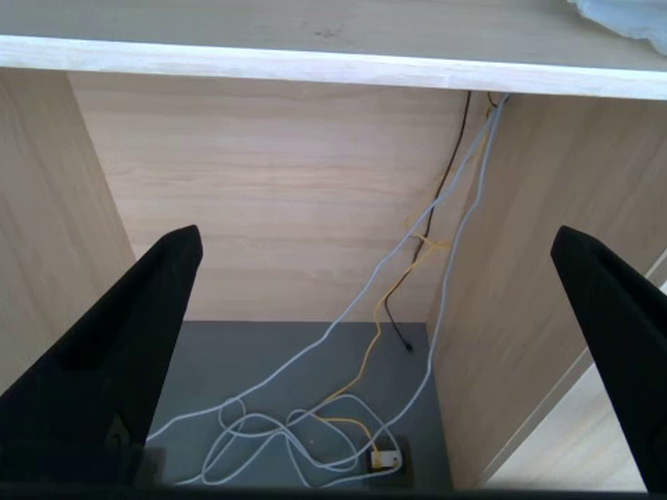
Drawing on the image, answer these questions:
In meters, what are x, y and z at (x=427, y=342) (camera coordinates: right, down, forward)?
(0.254, 0.248, 1.239)

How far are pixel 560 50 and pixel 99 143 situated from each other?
0.82m

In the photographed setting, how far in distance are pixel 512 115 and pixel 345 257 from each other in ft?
1.60

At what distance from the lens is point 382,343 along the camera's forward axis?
4.037ft

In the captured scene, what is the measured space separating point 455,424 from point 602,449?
33.9cm

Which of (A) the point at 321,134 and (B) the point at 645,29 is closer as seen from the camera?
(B) the point at 645,29

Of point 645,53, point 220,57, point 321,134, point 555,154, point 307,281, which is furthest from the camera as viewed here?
point 307,281

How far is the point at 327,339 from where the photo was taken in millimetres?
1234

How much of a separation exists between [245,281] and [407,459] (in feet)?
1.84

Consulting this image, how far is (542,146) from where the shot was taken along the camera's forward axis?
673 mm

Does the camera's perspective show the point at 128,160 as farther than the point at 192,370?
No

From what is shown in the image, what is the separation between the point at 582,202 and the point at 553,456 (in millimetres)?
446

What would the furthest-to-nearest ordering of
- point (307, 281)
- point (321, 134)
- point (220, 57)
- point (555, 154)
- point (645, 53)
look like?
point (307, 281)
point (321, 134)
point (555, 154)
point (645, 53)
point (220, 57)

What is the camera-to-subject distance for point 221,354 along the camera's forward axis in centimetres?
120.3

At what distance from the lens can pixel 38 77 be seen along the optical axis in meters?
0.71

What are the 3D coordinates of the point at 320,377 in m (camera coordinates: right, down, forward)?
(-0.029, 0.319, 1.168)

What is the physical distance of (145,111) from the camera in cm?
83.5

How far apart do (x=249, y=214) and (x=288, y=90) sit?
292mm

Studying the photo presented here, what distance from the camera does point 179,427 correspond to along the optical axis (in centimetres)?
108.4

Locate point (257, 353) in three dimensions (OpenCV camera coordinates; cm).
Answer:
(-19.0, 26.7, 120.7)

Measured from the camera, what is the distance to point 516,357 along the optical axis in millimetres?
743

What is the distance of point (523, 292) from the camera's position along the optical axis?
0.72 m

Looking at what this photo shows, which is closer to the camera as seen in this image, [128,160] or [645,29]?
[645,29]
